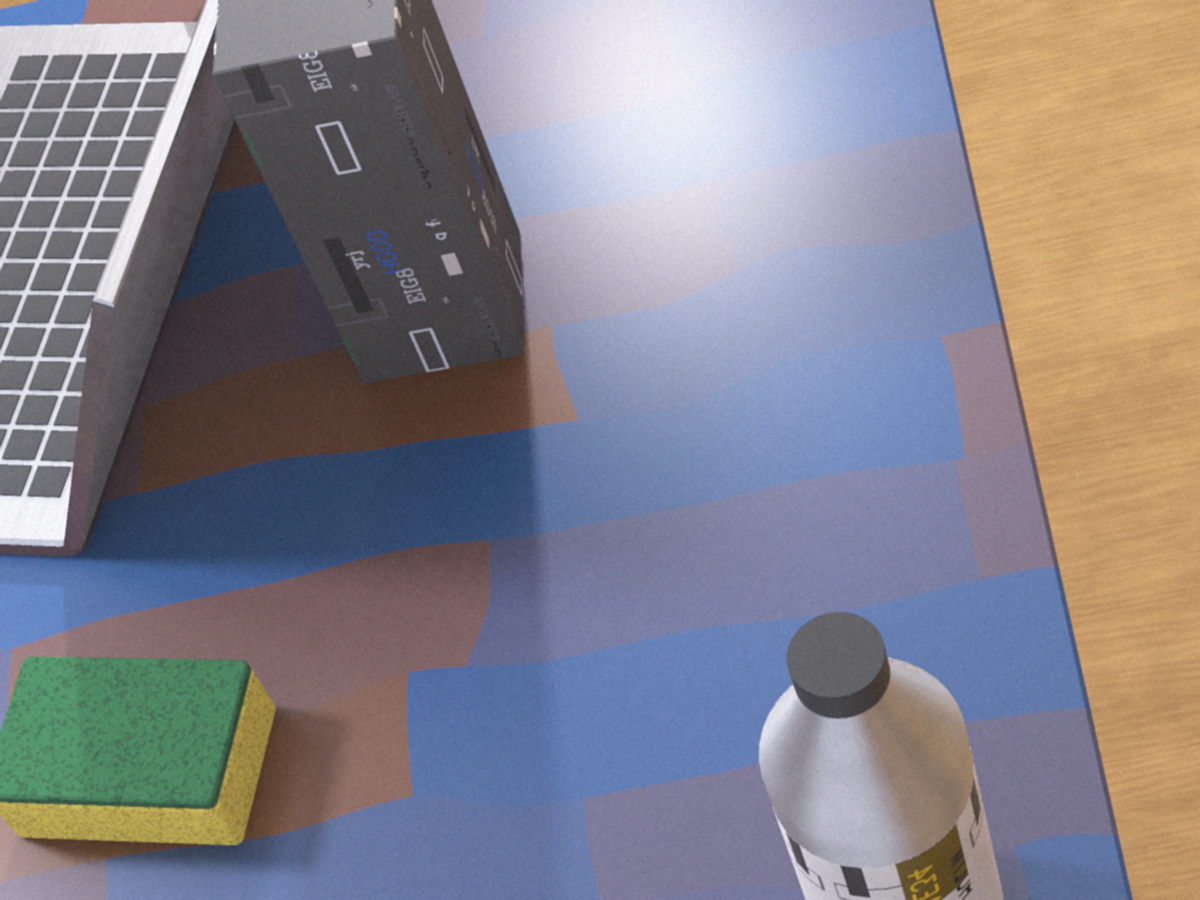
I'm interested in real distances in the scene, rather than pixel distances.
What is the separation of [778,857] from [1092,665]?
40.84 inches

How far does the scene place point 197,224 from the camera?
1210 mm

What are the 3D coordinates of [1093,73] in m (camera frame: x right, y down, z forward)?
(0.437, -0.334, 2.294)

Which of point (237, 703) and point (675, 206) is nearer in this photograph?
point (237, 703)

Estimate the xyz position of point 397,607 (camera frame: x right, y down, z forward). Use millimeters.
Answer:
(-83, 65, 1063)

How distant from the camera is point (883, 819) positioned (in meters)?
0.804

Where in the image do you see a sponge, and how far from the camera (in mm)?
(133, 749), 1006 mm

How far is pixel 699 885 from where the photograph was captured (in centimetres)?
95.9

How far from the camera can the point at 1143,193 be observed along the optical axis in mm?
2203

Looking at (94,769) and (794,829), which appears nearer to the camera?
(794,829)

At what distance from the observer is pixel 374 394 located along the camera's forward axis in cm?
113.3

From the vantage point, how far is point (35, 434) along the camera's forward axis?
1146 mm

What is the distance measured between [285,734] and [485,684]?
3.29 inches

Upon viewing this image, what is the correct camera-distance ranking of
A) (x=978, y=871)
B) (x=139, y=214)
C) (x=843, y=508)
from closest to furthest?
(x=978, y=871)
(x=139, y=214)
(x=843, y=508)

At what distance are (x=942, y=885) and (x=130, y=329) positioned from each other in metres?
0.404

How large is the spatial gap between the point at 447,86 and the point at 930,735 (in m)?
0.382

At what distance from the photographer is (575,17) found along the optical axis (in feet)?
4.077

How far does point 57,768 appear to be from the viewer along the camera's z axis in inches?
39.71
